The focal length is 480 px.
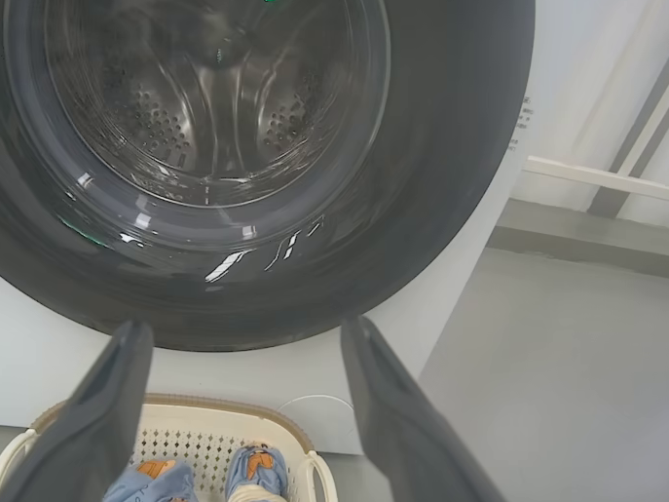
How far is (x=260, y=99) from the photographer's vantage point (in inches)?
16.94

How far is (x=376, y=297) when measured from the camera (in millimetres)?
448

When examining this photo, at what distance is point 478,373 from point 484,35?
27.15 inches

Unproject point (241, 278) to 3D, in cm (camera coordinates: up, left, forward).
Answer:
(-2.6, 8.5, 43.5)

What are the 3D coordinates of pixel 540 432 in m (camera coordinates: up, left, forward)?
(-0.291, -0.326, 0.825)

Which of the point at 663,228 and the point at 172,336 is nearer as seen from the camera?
the point at 172,336

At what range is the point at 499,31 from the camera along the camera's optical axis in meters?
0.344

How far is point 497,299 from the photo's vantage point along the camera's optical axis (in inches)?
46.12

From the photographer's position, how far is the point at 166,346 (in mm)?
454

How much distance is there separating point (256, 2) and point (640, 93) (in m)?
1.364

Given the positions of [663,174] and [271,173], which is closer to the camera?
[271,173]

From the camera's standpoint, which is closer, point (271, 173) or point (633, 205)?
point (271, 173)

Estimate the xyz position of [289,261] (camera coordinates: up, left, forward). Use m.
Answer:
(-0.010, 0.041, 0.438)

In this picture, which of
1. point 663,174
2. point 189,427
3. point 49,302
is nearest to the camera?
point 49,302

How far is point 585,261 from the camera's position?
1.484 m

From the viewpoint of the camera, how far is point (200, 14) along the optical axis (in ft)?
1.253

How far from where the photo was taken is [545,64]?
16.34 inches

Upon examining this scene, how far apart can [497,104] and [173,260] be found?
0.295 m

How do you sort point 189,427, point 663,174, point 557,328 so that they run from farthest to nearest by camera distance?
point 663,174 → point 557,328 → point 189,427

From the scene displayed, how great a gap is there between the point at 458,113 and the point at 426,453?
33.9 cm

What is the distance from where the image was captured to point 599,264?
1.494 m

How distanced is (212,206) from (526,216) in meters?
1.263

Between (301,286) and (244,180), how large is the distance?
0.118m
